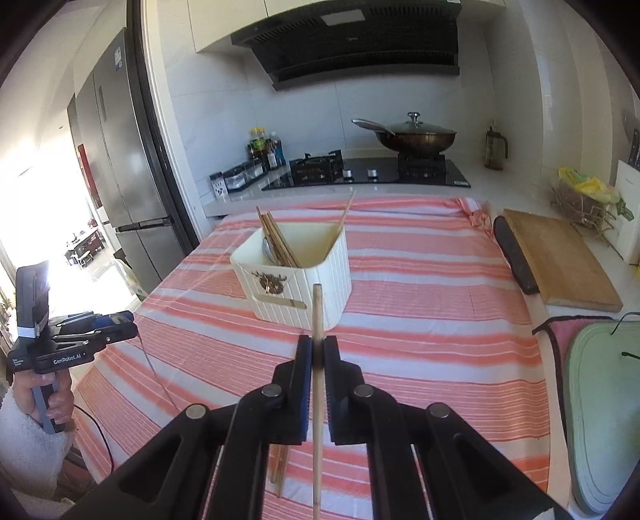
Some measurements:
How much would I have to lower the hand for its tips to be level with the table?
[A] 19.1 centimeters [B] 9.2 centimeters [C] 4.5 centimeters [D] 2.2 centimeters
A
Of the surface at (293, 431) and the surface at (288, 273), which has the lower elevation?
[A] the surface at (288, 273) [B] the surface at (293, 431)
A
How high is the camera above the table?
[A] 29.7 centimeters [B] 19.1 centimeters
A
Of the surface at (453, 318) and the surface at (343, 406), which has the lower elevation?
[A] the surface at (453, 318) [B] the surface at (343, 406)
A
